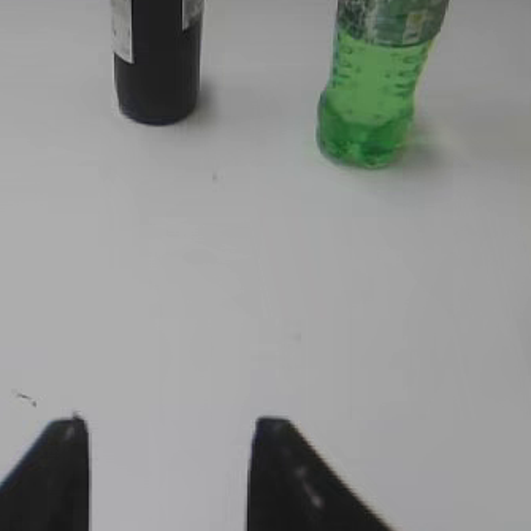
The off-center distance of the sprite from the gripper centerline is one hundred twenty-two millimetres to the right.
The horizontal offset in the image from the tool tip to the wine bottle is three millimetres to the left.
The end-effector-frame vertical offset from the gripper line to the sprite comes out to thirty-six millimetres up.
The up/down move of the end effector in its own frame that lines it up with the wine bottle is fifty-seven millimetres up.
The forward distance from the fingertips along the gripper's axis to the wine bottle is three hundred ninety-seven millimetres.
